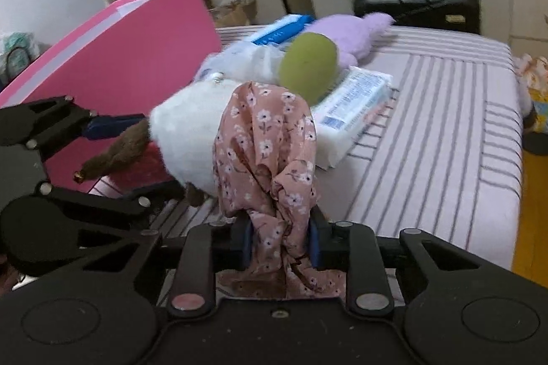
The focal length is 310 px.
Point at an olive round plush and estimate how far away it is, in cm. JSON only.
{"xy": [311, 65], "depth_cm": 20.1}
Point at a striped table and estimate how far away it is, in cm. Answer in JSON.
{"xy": [443, 120], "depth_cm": 19.5}
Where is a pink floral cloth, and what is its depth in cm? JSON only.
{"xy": [267, 145], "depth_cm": 12.9}
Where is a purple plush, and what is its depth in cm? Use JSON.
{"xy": [351, 32], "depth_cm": 25.2}
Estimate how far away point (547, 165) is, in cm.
75.6
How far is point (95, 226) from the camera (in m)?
0.140
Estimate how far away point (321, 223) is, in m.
0.114
